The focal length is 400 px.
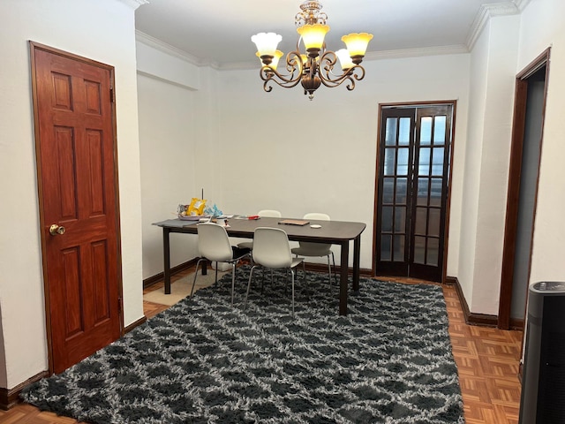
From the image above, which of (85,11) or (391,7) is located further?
(391,7)

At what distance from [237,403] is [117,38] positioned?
8.75ft

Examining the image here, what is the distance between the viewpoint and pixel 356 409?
2.25 meters

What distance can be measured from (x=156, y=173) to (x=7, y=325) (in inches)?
103

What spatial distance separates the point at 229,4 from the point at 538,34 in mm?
2294

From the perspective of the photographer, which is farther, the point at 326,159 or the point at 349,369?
the point at 326,159

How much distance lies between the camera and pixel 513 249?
10.8 feet

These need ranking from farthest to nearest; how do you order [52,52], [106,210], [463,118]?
1. [463,118]
2. [106,210]
3. [52,52]

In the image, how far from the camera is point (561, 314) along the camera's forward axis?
1254 mm

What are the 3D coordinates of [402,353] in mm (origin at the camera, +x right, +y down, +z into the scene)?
(879, 1042, 2914)

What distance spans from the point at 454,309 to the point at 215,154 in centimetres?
350

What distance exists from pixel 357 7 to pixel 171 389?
3.17 m

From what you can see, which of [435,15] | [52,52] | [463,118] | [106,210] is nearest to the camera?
[52,52]

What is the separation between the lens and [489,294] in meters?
3.45

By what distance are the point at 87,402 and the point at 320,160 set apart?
12.0 feet

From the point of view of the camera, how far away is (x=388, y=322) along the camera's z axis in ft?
11.4

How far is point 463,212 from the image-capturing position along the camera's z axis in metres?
4.36

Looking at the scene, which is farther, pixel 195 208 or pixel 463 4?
pixel 195 208

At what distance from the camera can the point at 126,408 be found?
2248 millimetres

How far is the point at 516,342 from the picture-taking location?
3.15 meters

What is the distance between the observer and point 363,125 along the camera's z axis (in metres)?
4.82

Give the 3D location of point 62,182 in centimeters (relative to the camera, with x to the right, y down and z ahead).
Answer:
(-143, -19, 256)

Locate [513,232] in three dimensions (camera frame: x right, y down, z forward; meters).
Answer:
(1.91, 0.17, 3.28)
